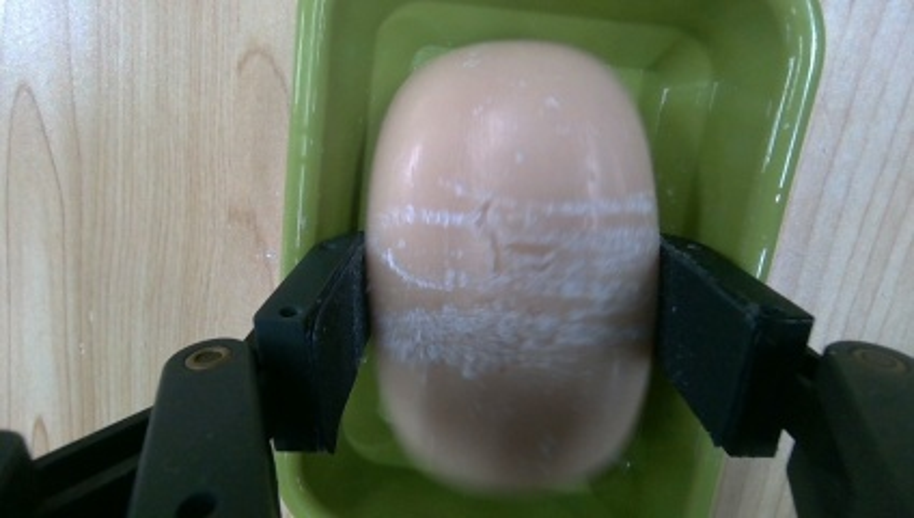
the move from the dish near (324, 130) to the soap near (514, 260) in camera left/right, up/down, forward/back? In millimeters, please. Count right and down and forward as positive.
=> [33, 24, -17]
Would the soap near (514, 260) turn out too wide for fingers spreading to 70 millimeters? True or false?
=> false
